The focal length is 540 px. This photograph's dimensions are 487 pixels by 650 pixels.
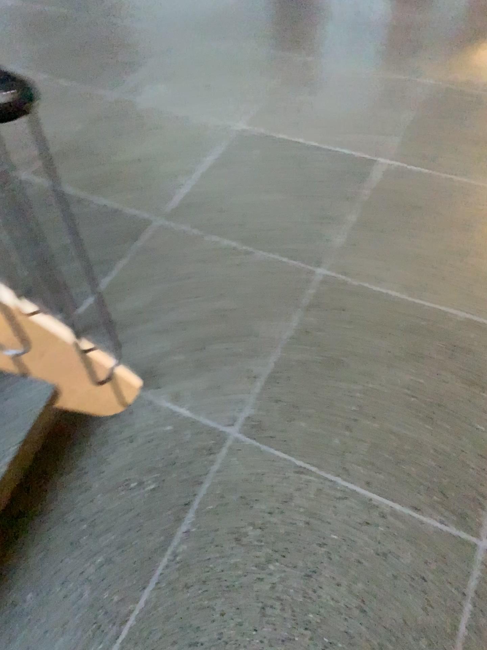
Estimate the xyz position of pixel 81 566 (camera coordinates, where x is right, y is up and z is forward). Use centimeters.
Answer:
(-39, -60, 131)

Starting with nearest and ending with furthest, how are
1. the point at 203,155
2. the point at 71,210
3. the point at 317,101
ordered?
1. the point at 71,210
2. the point at 203,155
3. the point at 317,101

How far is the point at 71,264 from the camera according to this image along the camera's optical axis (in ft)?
6.43

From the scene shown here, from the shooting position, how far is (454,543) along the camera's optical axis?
131 centimetres

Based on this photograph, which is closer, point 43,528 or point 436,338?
point 43,528

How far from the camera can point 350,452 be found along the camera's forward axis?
147 cm

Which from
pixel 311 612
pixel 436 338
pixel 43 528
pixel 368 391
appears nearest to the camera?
pixel 311 612

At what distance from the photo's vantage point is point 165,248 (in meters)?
2.00

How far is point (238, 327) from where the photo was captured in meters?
1.76

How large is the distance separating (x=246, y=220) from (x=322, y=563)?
125 centimetres

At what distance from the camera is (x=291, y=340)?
172 cm

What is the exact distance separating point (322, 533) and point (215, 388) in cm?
50

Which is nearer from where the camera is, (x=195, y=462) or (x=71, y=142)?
(x=195, y=462)

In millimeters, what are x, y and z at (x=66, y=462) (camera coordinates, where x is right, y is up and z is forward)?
(-483, -393, 1485)

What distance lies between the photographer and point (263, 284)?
6.14 feet

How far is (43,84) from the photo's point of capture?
9.20 feet

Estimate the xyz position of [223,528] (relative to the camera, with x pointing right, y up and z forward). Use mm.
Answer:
(-48, -525, 1359)

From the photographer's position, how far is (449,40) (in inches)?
114

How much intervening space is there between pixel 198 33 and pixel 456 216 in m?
1.93

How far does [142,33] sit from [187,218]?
1653 millimetres

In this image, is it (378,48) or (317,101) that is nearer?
(317,101)

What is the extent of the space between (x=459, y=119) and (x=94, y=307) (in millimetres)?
1818

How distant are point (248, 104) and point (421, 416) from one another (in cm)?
175
